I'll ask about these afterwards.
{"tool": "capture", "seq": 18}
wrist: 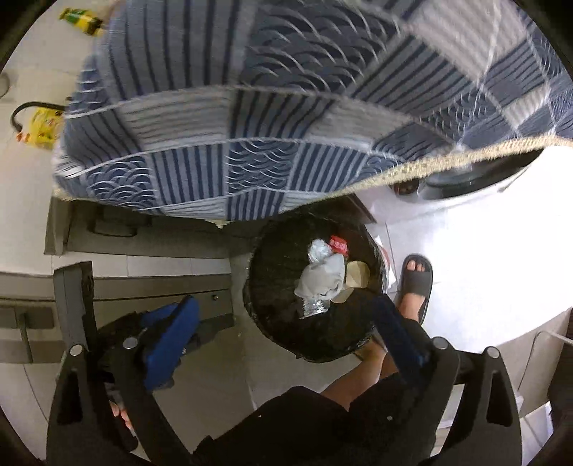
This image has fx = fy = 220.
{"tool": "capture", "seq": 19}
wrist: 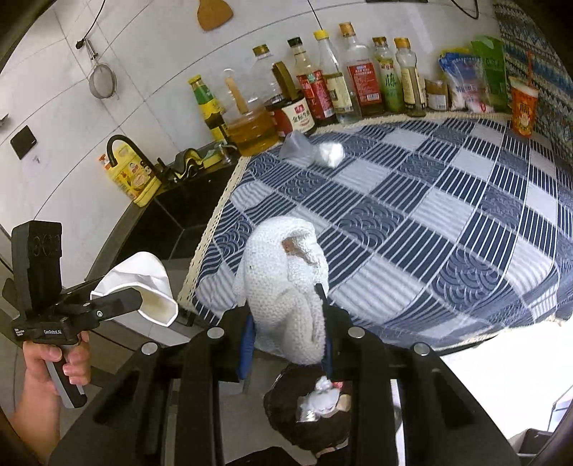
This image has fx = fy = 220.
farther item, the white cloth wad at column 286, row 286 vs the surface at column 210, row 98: surface at column 210, row 98
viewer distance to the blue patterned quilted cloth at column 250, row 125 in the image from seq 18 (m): 0.16
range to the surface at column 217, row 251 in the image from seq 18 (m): 1.06
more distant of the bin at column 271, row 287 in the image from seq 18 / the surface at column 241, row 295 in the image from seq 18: surface at column 241, row 295 in the image from seq 18
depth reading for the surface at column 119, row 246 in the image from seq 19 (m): 0.58
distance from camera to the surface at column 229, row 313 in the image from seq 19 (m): 0.09
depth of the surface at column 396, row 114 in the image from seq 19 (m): 0.44
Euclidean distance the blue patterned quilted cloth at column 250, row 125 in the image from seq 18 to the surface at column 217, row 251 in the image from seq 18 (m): 0.96
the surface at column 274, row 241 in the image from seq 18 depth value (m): 0.40
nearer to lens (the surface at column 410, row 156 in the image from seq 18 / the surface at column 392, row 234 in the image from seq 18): surface at column 410, row 156 in the image from seq 18
